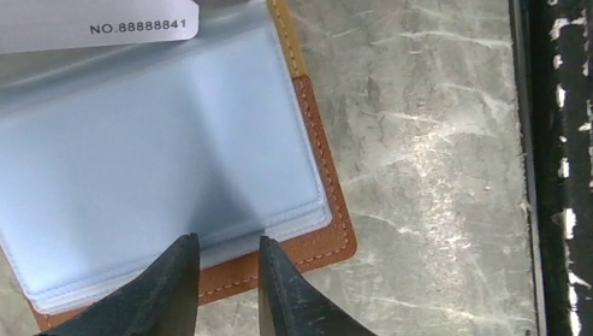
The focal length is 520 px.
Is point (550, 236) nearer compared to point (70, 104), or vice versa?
point (70, 104)

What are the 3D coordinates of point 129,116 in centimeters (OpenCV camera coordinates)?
(-4.6, -1.4, 13.9)

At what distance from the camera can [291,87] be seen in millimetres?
143

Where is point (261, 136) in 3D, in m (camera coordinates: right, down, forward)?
(-0.010, -0.009, 0.144)

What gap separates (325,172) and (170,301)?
0.246 ft

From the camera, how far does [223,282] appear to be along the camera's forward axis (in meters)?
0.16

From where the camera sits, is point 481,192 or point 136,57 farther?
point 481,192

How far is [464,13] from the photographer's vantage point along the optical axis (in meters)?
0.15

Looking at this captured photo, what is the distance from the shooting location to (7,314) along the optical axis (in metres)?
0.16

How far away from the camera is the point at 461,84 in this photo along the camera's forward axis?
0.524 feet

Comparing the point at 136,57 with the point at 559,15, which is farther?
the point at 559,15

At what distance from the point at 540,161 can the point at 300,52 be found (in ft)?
0.27

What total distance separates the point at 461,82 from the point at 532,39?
0.078ft

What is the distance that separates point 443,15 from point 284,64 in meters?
0.05

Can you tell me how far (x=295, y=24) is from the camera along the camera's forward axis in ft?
0.49

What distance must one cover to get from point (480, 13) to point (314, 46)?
49 millimetres

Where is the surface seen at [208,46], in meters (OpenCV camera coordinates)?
(-0.024, -0.032, 0.137)

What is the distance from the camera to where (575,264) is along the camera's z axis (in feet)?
0.57

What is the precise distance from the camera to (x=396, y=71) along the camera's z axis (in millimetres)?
157

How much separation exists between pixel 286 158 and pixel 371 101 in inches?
1.26

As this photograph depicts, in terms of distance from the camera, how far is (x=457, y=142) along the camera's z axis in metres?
0.16
